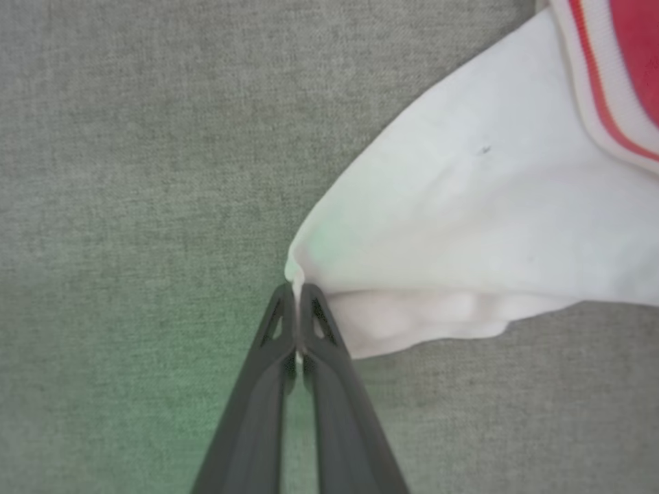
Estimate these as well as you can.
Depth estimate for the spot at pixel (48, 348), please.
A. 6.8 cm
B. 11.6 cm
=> B
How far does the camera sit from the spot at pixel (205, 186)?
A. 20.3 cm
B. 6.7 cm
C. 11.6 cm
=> C
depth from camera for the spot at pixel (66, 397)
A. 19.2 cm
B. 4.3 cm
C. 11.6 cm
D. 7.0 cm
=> C
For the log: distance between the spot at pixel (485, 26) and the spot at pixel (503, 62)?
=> 1.6 cm
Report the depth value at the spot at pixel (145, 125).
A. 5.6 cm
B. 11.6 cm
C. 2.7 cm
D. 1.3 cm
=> B
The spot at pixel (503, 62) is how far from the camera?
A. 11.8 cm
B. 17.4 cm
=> A
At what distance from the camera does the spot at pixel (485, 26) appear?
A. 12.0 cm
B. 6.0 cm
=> A
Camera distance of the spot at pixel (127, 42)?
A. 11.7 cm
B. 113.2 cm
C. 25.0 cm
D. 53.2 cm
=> A
